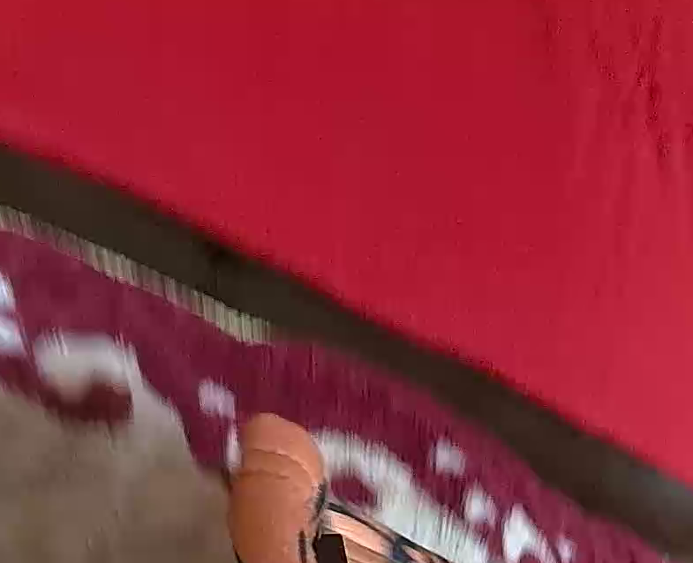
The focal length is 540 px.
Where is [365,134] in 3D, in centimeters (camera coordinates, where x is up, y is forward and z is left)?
(8.2, 29.5, -1.1)

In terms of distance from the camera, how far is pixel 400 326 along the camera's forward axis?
301 millimetres

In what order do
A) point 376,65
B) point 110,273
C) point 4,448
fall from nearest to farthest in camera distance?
point 4,448 < point 110,273 < point 376,65

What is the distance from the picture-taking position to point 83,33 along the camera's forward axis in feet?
0.85

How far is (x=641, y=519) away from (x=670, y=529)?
5.0 centimetres

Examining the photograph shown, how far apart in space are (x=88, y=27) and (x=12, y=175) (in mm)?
100

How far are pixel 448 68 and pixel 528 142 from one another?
6.4 cm

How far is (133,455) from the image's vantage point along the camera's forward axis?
6.25 inches

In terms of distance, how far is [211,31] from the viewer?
0.28 metres

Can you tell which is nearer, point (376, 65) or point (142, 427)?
point (142, 427)

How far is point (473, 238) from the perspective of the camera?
309mm

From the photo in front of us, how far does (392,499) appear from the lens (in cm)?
20.4

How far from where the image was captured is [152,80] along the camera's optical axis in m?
0.27

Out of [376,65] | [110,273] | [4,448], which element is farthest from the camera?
[376,65]

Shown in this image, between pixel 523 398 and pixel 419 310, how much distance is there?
92 millimetres

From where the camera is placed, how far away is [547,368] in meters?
0.33

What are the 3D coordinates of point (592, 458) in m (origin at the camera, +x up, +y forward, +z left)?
(-0.116, 0.344, -0.179)

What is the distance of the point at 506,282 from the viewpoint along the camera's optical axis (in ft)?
1.03

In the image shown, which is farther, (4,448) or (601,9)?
(601,9)

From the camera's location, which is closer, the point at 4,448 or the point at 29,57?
the point at 4,448

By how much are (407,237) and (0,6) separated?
27.8cm

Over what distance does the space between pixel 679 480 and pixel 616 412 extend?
0.377ft

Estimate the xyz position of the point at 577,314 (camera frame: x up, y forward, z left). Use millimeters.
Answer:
(-15, 329, -150)
